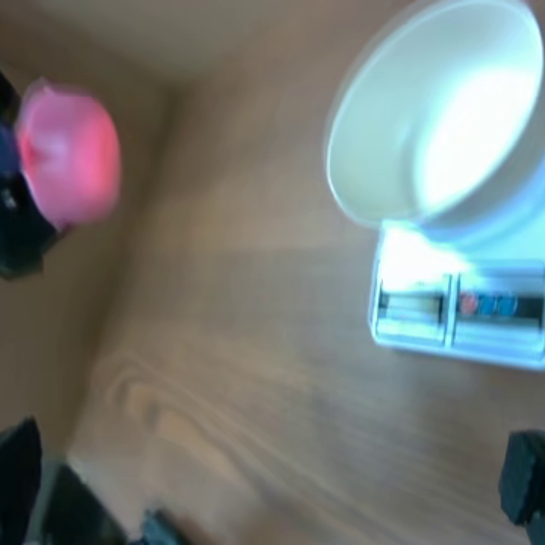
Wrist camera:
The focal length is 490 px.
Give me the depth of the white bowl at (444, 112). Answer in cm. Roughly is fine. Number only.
39
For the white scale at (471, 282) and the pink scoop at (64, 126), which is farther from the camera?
white scale
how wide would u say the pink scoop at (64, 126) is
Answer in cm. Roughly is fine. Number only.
5
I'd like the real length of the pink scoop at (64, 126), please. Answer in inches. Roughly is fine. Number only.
3
